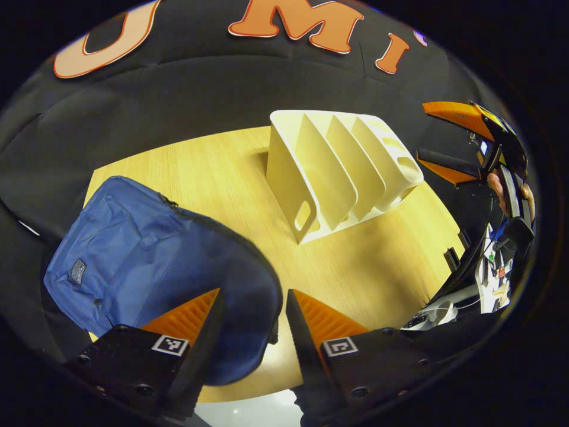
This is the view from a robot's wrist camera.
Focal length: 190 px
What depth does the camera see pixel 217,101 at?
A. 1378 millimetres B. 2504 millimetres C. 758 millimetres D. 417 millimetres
D.
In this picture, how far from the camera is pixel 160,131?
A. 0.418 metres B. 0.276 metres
A.
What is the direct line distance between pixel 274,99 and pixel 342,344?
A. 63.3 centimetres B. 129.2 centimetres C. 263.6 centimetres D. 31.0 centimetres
A.
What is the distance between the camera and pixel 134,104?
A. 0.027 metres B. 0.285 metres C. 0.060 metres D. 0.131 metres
B.
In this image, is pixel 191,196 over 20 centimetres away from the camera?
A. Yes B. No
A.
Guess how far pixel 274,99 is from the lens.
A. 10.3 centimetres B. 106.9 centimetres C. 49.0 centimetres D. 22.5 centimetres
C.
